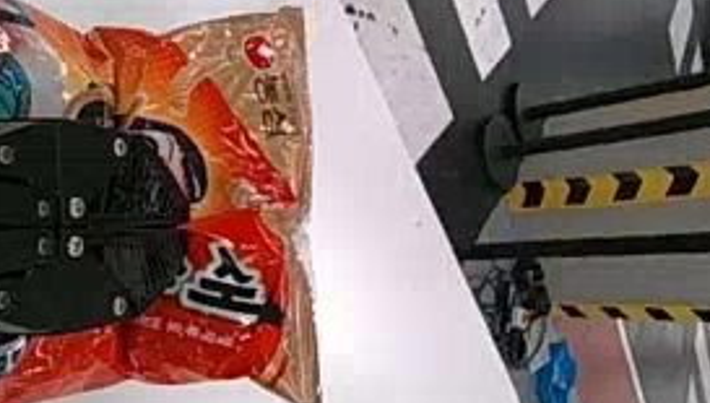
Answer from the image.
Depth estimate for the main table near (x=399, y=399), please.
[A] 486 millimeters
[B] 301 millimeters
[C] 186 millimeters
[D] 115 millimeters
[A] 486 millimeters
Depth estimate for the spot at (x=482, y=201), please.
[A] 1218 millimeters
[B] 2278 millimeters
[B] 2278 millimeters
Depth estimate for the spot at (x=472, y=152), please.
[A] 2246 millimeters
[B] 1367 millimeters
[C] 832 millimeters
[A] 2246 millimeters
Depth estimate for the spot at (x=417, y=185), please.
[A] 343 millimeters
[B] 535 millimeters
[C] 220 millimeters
[B] 535 millimeters
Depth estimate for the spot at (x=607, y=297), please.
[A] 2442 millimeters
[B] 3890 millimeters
[A] 2442 millimeters
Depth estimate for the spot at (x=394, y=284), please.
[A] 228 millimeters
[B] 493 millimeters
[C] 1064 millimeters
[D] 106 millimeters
[B] 493 millimeters
